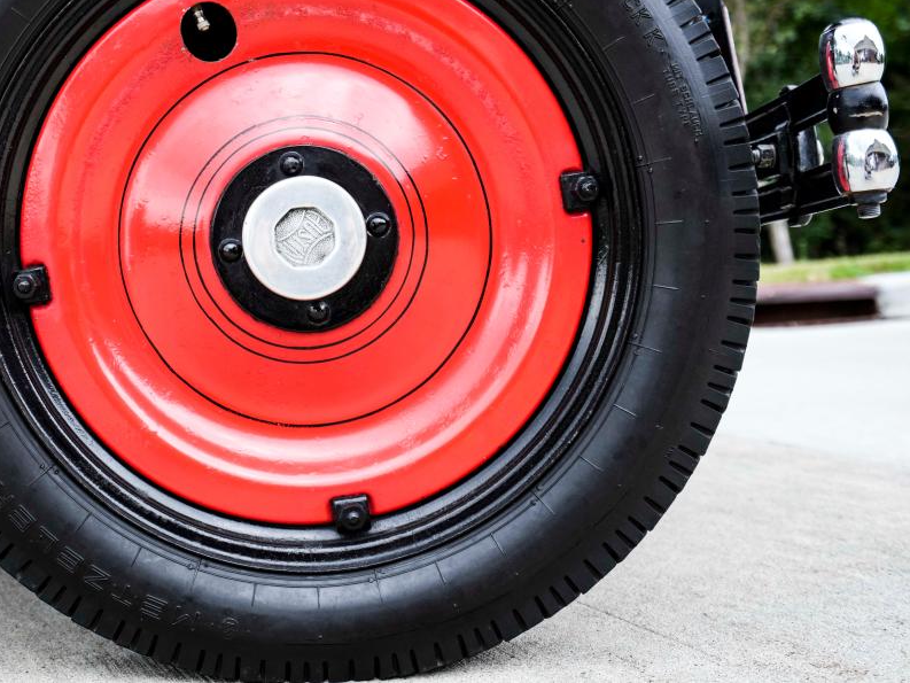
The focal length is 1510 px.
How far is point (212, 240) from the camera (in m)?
1.176
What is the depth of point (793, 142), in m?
1.242
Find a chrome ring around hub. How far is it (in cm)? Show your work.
Position in the image: (304, 238)
Edge pixels: (247, 262), (363, 212)
Apparent size = √((363 - 247)² + (262 - 212)²) = 126 px
Physical size ≈ 9.7 cm
Distance = focal length × physical size / apparent size = 1510 × 9.7 / 126 = 116.2 cm
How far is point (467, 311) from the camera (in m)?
1.193
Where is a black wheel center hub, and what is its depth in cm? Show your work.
Position in the image: (305, 238)
Edge pixels: (225, 192), (383, 286)
Apparent size = √((383 - 225)² + (286 - 192)²) = 184 px
Physical size ≈ 14.2 cm
Distance = focal length × physical size / apparent size = 1510 × 14.2 / 184 = 116.5 cm
